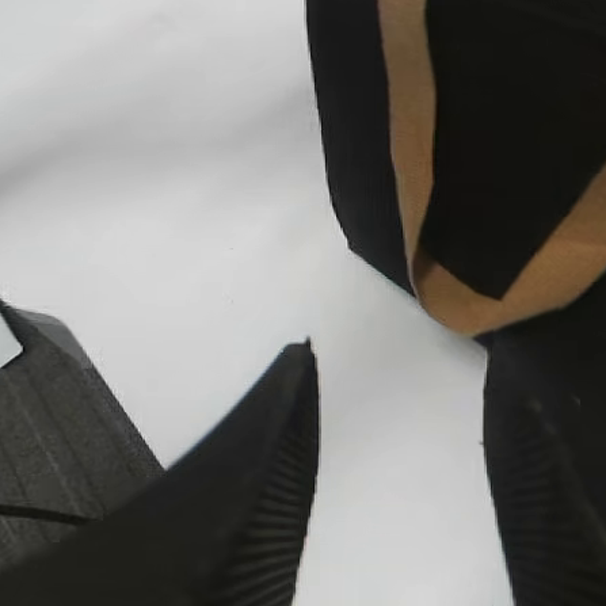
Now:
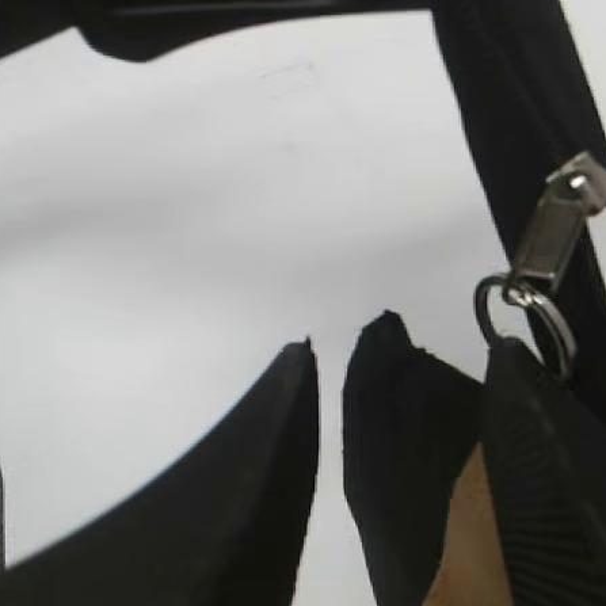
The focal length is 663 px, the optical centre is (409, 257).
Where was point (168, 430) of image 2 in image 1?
[214, 249]
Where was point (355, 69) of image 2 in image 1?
[255, 15]
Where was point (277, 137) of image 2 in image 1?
[214, 70]
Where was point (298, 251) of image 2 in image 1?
[261, 127]
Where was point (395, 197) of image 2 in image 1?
hidden
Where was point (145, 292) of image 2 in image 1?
[157, 186]
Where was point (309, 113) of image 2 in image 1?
[232, 49]
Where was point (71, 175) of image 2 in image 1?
[58, 142]
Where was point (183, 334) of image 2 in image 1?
[198, 198]
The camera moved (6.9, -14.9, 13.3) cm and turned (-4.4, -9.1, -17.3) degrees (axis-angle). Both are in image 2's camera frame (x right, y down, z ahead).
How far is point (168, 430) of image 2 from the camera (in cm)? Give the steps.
Match in image 1: (214, 249)
Lens distortion: small
Corrected for the turn = (214, 249) rotated by (4.4, 9.1, 17.3) degrees = (340, 159)
Disparity in y = 159 - 430 = -271 px
Pixels from centre = 159 - 257 = -98 px
Depth = (focal length * move down - pixels from centre * move ahead) / disparity = (663 * (-14.9) - (-98) * 13.3) / (-271) = (-9878.7 - (-1303.4)) / (-271) = -8575.3 / (-271) = 31.6 cm
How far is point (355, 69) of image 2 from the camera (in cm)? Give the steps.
Match in image 1: (255, 15)
Lens distortion: small
Corrected for the turn = (255, 15) rotated by (4.4, 9.1, 17.3) degrees = (445, -60)
Disparity in y = -60 - 69 = -129 px
Pixels from centre = -60 - 257 = -317 px
Depth = (focal length * move down - pixels from centre * move ahead) / disparity = (663 * (-14.9) - (-317) * 13.3) / (-129) = (-9878.7 - (-4216.1)) / (-129) = -5662.6 / (-129) = 43.9 cm
